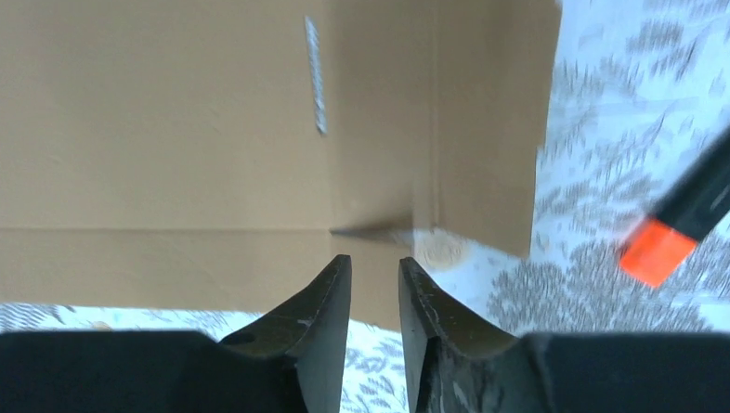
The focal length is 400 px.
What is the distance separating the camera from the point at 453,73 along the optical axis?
210 mm

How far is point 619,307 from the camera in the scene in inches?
9.88

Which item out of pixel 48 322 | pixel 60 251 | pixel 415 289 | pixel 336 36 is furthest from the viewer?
pixel 48 322

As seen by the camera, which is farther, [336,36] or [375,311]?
[375,311]

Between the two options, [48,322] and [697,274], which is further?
[48,322]

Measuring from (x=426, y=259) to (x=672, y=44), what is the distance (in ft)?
0.562

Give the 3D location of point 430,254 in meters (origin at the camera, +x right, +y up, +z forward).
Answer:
(0.042, -0.031, 0.256)

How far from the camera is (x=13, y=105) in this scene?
254mm

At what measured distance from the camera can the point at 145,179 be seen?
0.261m

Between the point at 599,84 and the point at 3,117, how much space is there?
353 millimetres

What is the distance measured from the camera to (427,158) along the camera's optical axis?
22.9 cm

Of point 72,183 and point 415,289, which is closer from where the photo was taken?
point 415,289

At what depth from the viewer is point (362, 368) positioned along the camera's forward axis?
0.994ft

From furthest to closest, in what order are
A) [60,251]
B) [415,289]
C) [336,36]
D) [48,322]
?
[48,322] → [60,251] → [336,36] → [415,289]

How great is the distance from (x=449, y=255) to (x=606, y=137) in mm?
111

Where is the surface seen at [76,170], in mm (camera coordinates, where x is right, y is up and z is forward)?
(-188, 24, 265)

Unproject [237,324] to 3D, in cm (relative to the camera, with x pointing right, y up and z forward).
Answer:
(-9.6, -8.9, 30.3)

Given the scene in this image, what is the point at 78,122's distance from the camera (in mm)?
252

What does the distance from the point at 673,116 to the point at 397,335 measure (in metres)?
0.212

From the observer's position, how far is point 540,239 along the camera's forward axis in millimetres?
241

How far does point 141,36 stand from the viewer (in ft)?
0.741

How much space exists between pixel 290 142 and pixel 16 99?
17.4 centimetres

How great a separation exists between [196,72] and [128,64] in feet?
0.134
